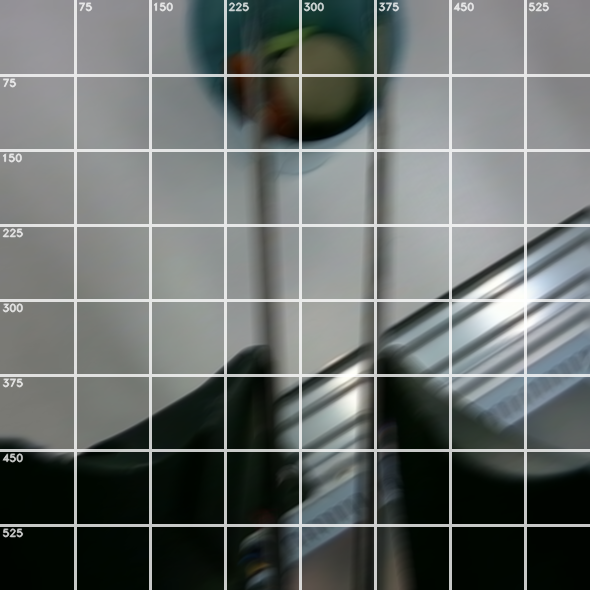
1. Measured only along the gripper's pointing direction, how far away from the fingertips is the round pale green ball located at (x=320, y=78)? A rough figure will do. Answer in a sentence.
Measured along the approach axis, the fingertips are short of the round pale green ball located at (x=320, y=78) by 226 mm.
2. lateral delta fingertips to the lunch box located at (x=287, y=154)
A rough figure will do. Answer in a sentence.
The TCP must translate sideways to align with the lunch box located at (x=287, y=154), by 18 mm left.
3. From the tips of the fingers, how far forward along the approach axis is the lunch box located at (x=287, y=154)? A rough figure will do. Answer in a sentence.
Depth-wise, along the approach, the lunch box located at (x=287, y=154) lies in front of the fingers by 133 mm.
